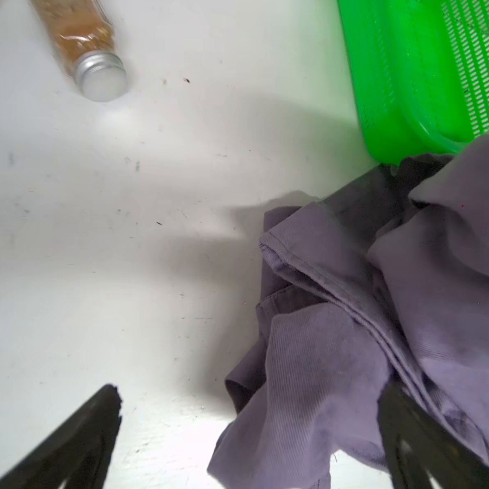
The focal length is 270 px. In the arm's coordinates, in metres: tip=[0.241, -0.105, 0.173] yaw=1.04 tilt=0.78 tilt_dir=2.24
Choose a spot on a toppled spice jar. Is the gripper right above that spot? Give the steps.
Toppled spice jar: at (79, 27)
Where the gripper would land: (186, 346)
Error right in the picture ≈ -0.103 m
Error up in the picture ≈ 0.234 m
Picture right, in the arm's axes = (cos(yaw), sin(yaw)) = (cos(1.04), sin(1.04)) = (0.506, 0.862)
Picture up, in the arm's axes = (-sin(yaw), cos(yaw)) = (-0.862, 0.506)
Move = error right * picture right + error up * picture up = -0.103 * (0.506, 0.862) + 0.234 * (-0.862, 0.506) = (-0.254, 0.030) m
Target = tip + move = (0.241, -0.105) + (-0.254, 0.030) = (-0.013, -0.075) m
Distance to move = sqrt((-0.254)^2 + 0.030^2) = 0.256 m
Lined up (within 0.02 m)? 0.256 >= 0.02, so no
